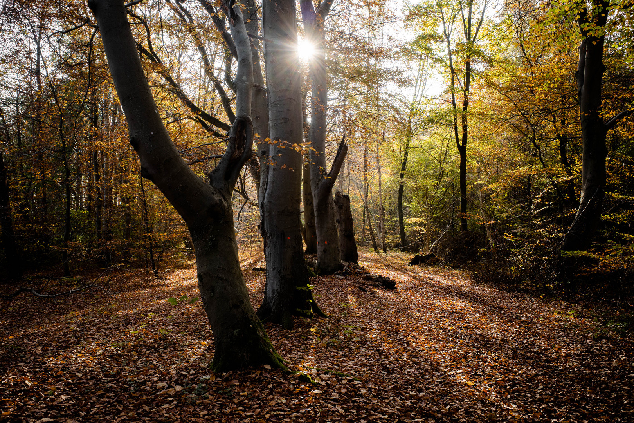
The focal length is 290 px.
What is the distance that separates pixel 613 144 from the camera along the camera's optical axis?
10.1m

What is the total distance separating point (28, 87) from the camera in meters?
9.95

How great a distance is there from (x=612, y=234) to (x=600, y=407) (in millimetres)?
7283

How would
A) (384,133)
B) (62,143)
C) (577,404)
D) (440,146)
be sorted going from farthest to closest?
(440,146) > (384,133) > (62,143) > (577,404)

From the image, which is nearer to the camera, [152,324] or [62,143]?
[152,324]

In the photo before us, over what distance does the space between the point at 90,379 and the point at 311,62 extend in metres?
8.88

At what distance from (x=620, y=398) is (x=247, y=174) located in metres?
11.5

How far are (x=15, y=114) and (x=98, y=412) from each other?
15146mm

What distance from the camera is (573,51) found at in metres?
9.77

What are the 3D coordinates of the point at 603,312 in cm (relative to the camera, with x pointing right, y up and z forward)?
(563, -198, 565)

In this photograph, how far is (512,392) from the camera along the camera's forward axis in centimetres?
344

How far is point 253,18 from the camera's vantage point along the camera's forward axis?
6652 millimetres

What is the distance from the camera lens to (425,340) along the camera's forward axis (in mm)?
4871

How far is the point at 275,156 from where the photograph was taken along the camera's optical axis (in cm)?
454

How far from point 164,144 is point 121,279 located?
11.5m

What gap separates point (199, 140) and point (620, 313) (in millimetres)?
12996

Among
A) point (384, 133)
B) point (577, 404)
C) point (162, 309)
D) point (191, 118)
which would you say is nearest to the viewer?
point (577, 404)

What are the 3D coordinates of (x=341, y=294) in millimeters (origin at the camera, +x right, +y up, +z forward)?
(580, -2005, 6922)

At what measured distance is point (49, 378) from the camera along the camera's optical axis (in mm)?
2932

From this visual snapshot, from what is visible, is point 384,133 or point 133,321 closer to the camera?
point 133,321

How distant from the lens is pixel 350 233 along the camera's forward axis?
32.8ft

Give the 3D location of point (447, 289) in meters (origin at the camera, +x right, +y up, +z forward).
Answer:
(3.77, -2.25, 8.31)

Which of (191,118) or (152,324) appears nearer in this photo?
(152,324)
